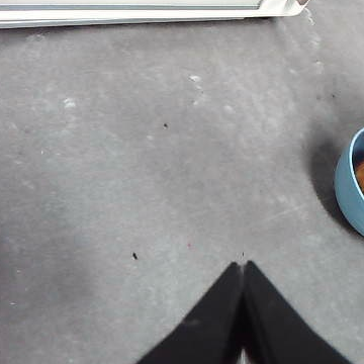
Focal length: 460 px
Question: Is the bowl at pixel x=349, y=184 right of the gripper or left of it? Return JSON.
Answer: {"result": "right"}

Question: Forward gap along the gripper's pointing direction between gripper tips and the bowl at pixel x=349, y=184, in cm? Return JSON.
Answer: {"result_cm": 26.9}

